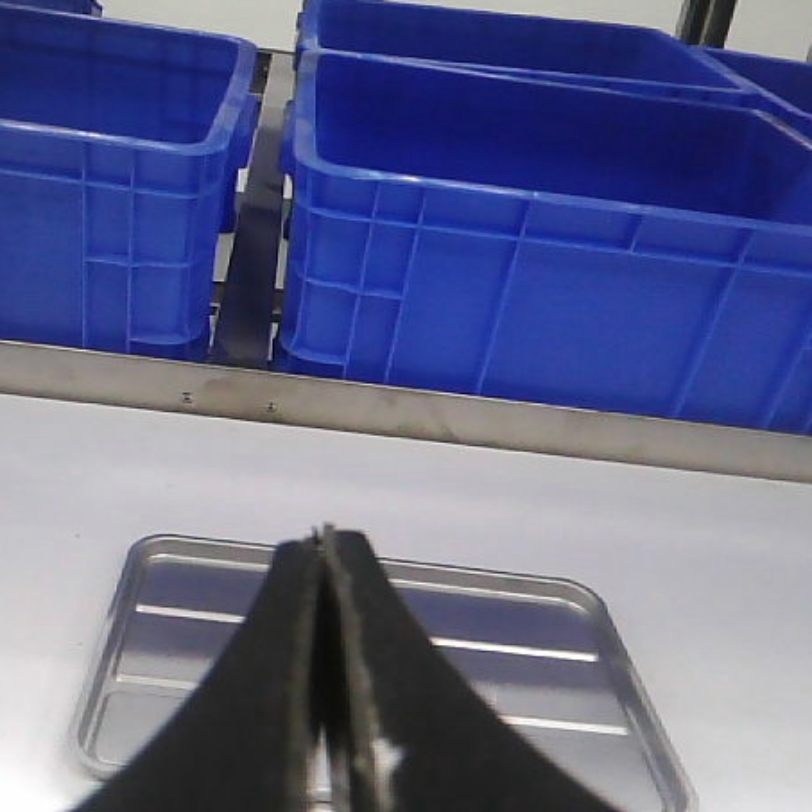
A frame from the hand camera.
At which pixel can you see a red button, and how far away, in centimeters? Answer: can't see any red button
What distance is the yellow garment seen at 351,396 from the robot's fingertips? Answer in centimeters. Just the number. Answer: not found
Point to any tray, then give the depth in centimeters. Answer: 488,671, 40.0cm
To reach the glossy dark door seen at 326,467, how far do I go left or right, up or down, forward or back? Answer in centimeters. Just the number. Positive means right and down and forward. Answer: not in the image
